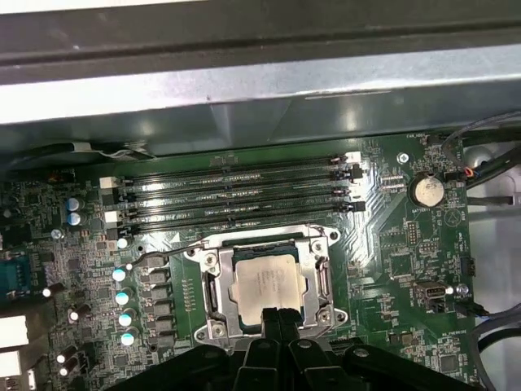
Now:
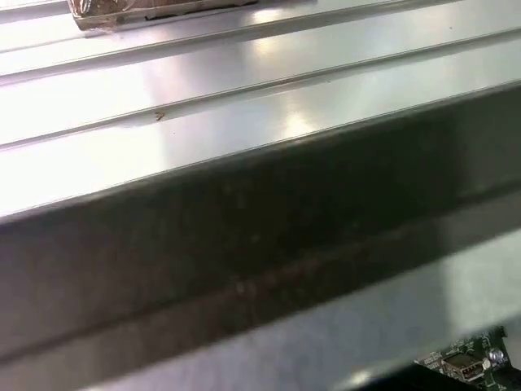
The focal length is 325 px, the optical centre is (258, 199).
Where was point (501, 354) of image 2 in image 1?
[466, 289]
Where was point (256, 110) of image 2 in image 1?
hidden
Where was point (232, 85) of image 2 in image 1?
hidden
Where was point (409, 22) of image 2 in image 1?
out of view
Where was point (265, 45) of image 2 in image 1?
out of view
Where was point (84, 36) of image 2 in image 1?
out of view
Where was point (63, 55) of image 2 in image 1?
out of view
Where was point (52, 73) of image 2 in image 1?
out of view
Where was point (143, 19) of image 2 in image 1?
out of view
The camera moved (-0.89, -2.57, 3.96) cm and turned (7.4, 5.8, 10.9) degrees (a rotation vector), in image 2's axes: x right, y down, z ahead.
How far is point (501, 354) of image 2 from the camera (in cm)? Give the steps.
Same point in image 1: (466, 289)
Lens distortion: small
Without the rotation = (466, 289) rotated by (-7.4, -5.8, -10.9) degrees = (445, 291)
Parallax in y = 291 - 354 = -63 px
Pixels from centre = 291 - 199 = 92 px
Depth = (focal length * move down - pixels from centre * move ahead) / parallax = (325 * (-2.57) - 92 * 3.96) / (-63) = (-835.25 - 364.32) / (-63) = -1199.57 / (-63) = 19.0 cm
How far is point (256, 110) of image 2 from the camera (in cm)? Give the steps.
Same point in image 1: hidden, so can't triangulate
Depth: about 20.6 cm
